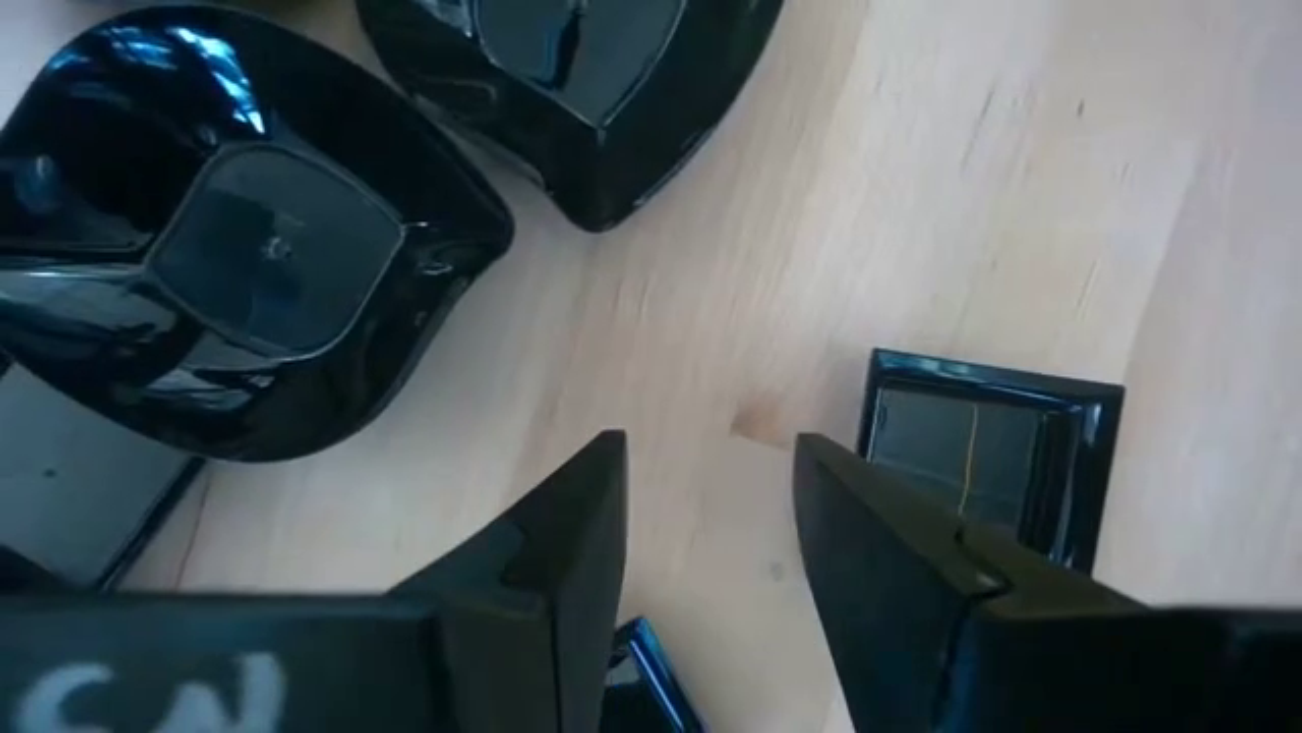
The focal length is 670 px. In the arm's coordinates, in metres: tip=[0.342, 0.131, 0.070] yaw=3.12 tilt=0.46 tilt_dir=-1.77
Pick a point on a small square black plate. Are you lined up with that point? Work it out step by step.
Small square black plate: at (977, 459)
Where the gripper would land: (670, 462)
Offset right in the image ≈ 0.077 m
Offset up in the image ≈ 0.001 m
Image right, in the arm's axes = (cos(yaw), sin(yaw)) = (cos(3.12), sin(3.12)) = (-1.000, 0.022)
Image up, in the arm's axes = (-sin(yaw), cos(yaw)) = (-0.022, -1.000)
Move = offset right × image right + offset up × image up = 0.077 × (-1.000, 0.022) + 0.001 × (-0.022, -1.000) = (-0.077, 0.001) m
Target = tip + move = (0.342, 0.131) + (-0.077, 0.001) = (0.265, 0.132) m
Length of the move = √((-0.077)² + 0.001²) = 0.077 m
Lined up (within 0.02 m)? 0.077 ≥ 0.02, so no
